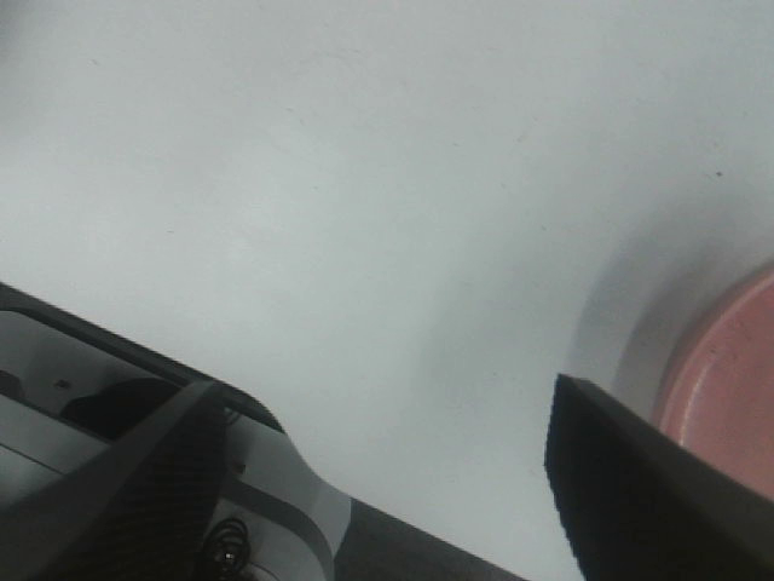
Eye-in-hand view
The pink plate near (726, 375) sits 21.5 cm from the gripper's fingertips.
